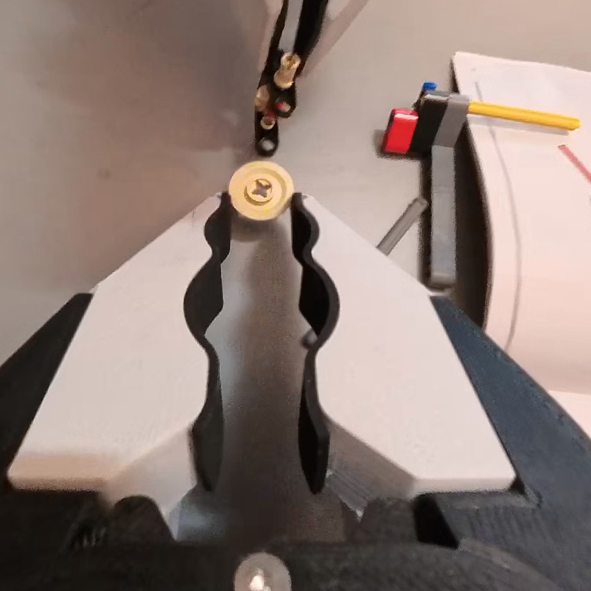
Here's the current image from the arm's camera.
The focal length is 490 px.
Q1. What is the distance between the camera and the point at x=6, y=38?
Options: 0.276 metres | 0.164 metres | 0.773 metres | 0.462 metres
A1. 0.164 metres

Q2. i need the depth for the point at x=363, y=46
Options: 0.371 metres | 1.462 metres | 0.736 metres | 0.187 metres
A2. 0.187 metres

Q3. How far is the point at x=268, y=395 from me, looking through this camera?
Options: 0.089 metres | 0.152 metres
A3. 0.152 metres

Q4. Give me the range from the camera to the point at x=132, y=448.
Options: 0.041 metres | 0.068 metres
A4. 0.068 metres

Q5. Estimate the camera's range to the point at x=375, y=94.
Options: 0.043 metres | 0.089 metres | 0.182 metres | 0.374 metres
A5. 0.182 metres

